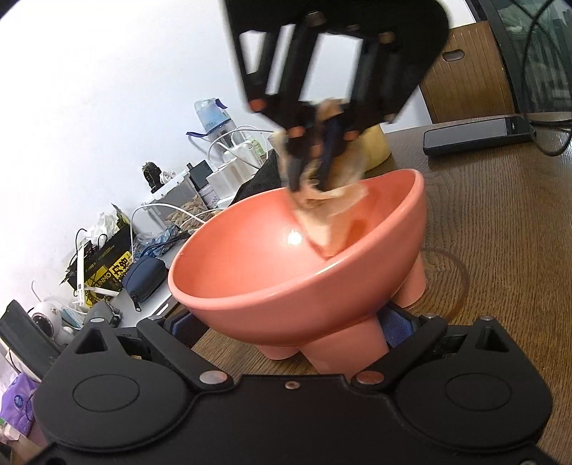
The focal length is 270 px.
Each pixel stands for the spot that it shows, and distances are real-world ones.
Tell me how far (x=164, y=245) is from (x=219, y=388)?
48.9 cm

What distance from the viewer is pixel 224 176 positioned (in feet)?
1.864

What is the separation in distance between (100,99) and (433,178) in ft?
2.462

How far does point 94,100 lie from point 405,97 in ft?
2.387

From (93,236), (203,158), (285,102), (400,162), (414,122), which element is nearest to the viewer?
(285,102)

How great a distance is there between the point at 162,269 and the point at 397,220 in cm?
37.6

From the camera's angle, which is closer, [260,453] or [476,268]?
[260,453]

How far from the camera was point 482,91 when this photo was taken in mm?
697

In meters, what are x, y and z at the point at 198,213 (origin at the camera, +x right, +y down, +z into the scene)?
(-0.201, -0.067, 0.567)

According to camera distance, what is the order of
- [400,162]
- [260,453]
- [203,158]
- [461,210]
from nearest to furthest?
[260,453] → [461,210] → [400,162] → [203,158]

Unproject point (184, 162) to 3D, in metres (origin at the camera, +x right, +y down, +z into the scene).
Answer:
(-0.285, -0.220, 0.666)

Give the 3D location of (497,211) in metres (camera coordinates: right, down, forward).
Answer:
(0.159, -0.024, 0.157)

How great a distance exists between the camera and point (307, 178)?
151mm

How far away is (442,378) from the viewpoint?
5.4 centimetres

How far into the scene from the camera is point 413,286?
0.137 m

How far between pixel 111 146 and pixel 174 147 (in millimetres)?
179

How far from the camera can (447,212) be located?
0.191m

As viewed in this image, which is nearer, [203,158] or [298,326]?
[298,326]

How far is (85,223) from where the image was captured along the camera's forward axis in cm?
52.0

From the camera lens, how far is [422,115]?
1.070 metres

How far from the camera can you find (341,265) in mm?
78

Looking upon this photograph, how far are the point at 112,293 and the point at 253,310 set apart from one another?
1.833ft

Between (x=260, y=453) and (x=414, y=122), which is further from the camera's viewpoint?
(x=414, y=122)
